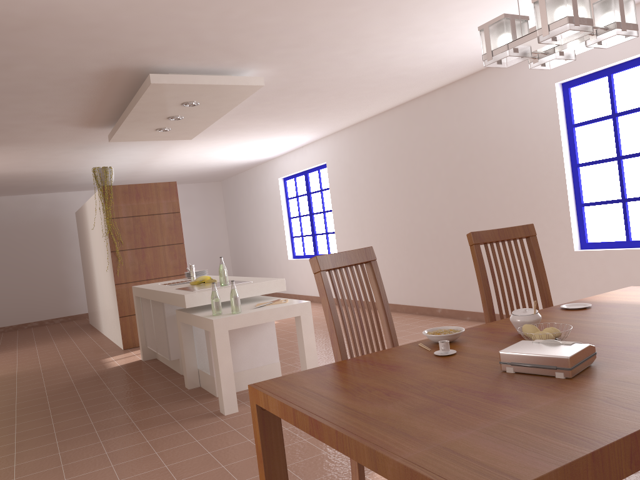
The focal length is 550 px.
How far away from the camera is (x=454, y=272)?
238 inches

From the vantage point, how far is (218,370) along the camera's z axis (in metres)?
3.70

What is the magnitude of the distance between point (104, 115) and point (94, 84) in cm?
106

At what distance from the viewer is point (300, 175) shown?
30.0 ft

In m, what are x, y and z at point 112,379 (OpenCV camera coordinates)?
(-1.94, 1.31, 5.18)

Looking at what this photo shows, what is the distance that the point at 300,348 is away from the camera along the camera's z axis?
159 inches

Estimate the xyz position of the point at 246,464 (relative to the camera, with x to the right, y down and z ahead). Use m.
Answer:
(-0.38, 1.15, 2.84)

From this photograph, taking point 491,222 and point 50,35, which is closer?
point 50,35

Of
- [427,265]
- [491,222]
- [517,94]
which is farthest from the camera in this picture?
[427,265]

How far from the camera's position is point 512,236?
244 cm

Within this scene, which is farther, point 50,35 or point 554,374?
point 50,35

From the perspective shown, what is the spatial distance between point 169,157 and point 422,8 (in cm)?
544

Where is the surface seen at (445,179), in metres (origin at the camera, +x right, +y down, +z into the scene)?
(1.36, -0.65, 6.00)

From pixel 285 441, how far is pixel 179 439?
71 centimetres

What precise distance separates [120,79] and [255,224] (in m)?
6.65

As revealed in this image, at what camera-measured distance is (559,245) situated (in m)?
4.85

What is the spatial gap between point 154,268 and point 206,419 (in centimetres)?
362

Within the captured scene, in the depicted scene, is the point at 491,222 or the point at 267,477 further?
the point at 491,222

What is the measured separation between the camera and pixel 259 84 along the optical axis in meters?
4.44

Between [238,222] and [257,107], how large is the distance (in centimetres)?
610

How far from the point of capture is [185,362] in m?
4.48

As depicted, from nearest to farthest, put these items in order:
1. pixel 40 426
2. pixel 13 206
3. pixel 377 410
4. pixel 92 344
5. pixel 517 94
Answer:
1. pixel 377 410
2. pixel 40 426
3. pixel 517 94
4. pixel 92 344
5. pixel 13 206

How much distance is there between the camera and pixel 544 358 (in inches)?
51.5
